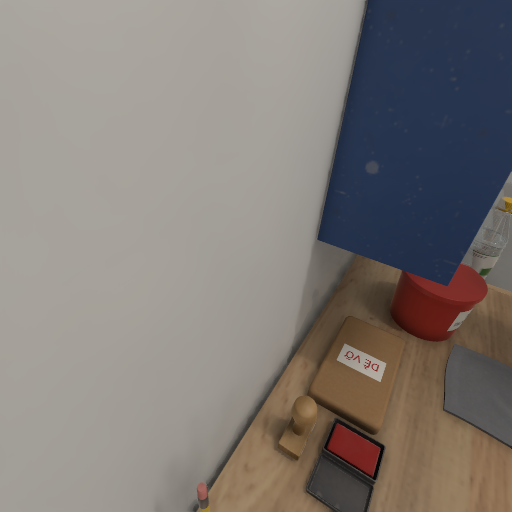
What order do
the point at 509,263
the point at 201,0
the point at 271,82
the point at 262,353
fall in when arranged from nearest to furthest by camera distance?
the point at 201,0 → the point at 271,82 → the point at 262,353 → the point at 509,263

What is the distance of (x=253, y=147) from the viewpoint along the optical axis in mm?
205

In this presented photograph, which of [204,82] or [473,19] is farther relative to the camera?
[473,19]

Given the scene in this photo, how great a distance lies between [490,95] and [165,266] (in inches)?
11.66

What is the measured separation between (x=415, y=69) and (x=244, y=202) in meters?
0.21

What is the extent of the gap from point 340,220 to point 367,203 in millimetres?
40

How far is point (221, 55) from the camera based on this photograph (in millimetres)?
151

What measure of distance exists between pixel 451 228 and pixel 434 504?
32.6cm

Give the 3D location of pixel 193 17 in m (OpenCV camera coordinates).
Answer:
(-0.025, -0.096, 0.129)

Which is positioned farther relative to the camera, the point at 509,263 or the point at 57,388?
the point at 509,263

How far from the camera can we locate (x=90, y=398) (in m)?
0.16

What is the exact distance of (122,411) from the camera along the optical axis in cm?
18.4

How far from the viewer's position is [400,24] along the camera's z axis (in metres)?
0.28

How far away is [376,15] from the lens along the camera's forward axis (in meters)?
0.28

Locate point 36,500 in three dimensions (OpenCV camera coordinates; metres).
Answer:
(-0.103, 0.115, 0.150)

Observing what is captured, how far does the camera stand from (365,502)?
1.223ft

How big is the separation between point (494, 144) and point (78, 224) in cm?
33.0

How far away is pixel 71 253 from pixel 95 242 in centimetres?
1.0

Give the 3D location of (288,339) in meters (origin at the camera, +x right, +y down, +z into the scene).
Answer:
(0.051, 0.131, 0.502)

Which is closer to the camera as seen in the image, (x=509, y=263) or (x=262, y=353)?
(x=262, y=353)

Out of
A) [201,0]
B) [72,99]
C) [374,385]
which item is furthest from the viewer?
[374,385]

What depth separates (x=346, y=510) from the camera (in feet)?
1.20

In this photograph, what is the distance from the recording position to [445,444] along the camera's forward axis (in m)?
0.44
